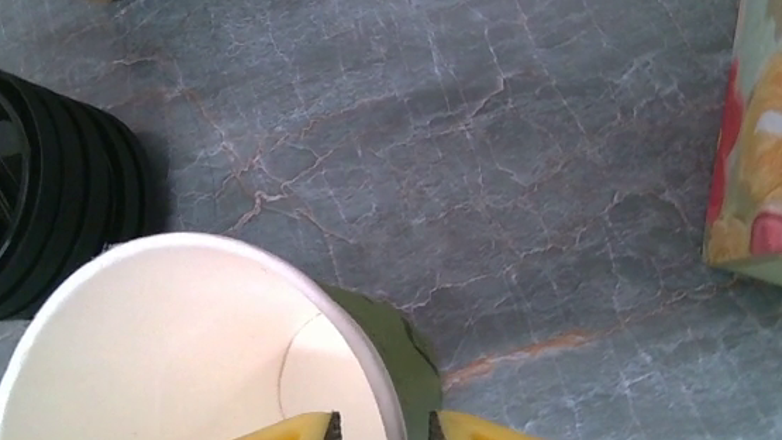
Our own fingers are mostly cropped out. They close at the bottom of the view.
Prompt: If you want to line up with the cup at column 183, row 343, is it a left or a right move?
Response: left

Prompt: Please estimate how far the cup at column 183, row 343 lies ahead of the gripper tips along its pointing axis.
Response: about 50mm

